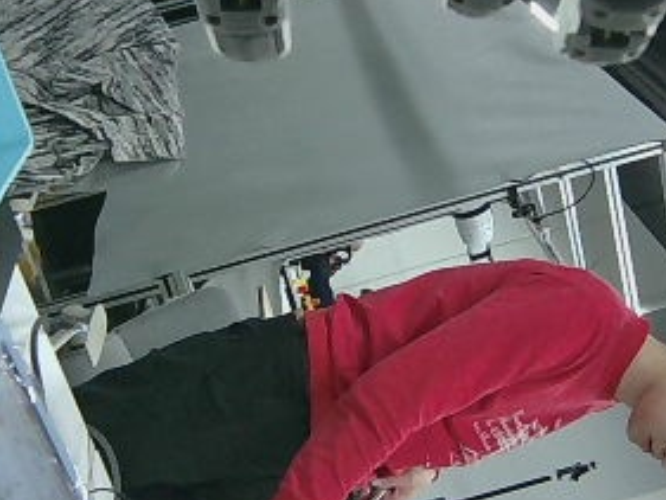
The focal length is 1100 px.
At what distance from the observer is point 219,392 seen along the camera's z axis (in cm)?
176.6

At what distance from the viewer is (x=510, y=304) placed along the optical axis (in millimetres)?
1714

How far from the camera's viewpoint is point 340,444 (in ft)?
5.254

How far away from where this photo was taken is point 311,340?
5.892 ft

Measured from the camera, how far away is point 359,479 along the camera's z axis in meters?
1.610

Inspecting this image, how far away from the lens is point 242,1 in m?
0.191

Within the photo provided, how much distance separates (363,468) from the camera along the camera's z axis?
1.605 metres

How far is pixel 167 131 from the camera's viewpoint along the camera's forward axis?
2.182 m
